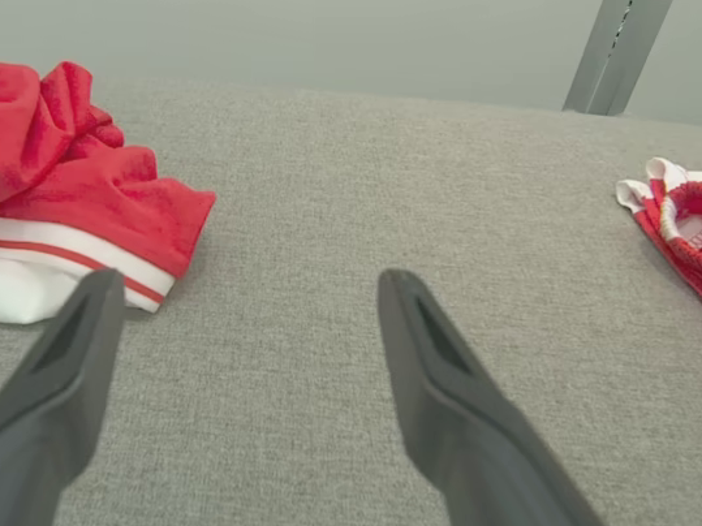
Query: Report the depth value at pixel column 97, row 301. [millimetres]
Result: Maybe 88 millimetres.
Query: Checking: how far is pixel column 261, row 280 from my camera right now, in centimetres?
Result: Depth: 27.5 centimetres.
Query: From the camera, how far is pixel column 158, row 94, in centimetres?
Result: 42.3 centimetres from the camera.
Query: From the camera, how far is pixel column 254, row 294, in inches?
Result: I'd estimate 10.5 inches.
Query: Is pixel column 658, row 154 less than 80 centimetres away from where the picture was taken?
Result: yes
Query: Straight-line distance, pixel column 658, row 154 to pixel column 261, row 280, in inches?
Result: Straight line: 11.6 inches.
